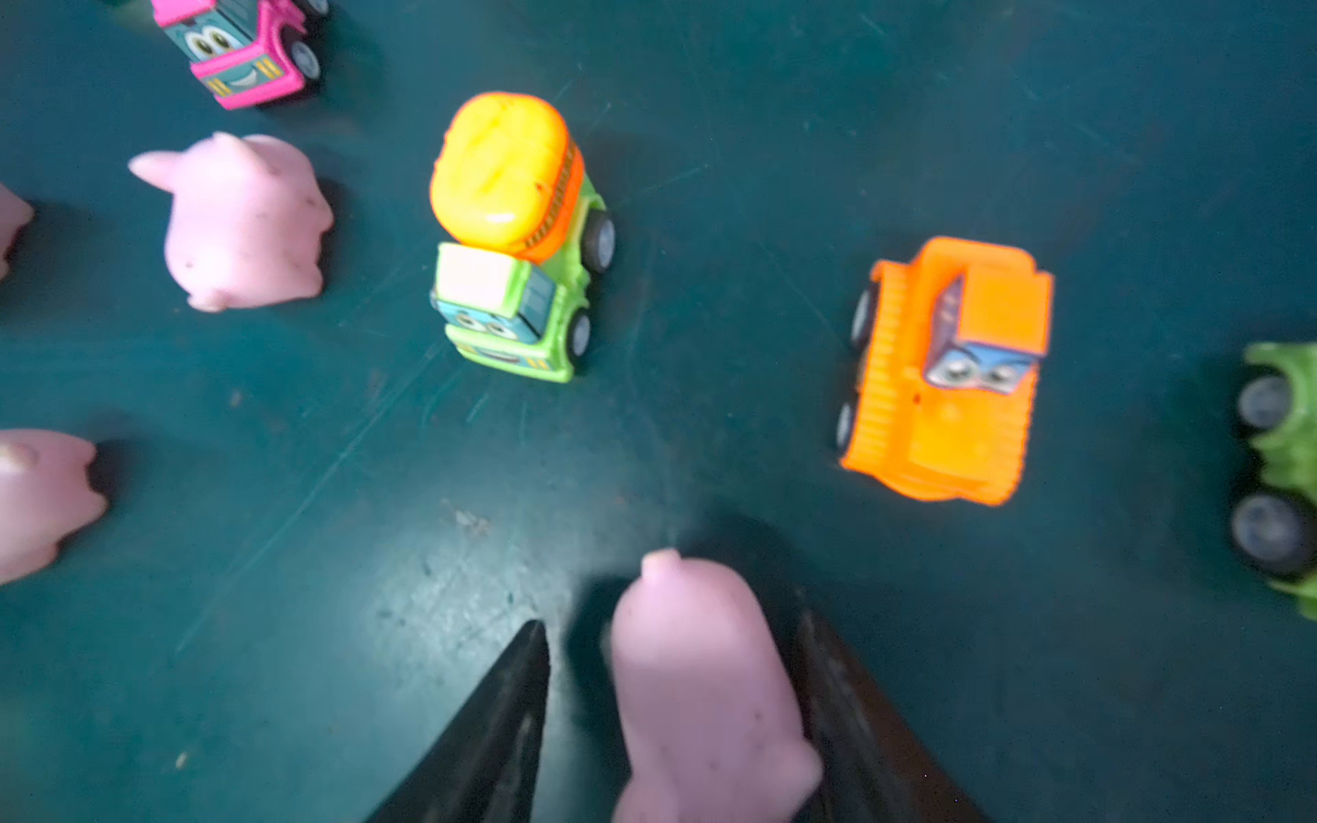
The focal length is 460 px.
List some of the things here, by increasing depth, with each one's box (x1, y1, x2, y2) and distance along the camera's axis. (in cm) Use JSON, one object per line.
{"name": "orange toy truck", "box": [836, 237, 1053, 505], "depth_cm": 7.2}
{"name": "green orange toy truck", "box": [430, 93, 616, 383], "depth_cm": 8.6}
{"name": "pink toy truck", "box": [152, 0, 329, 110], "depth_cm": 13.0}

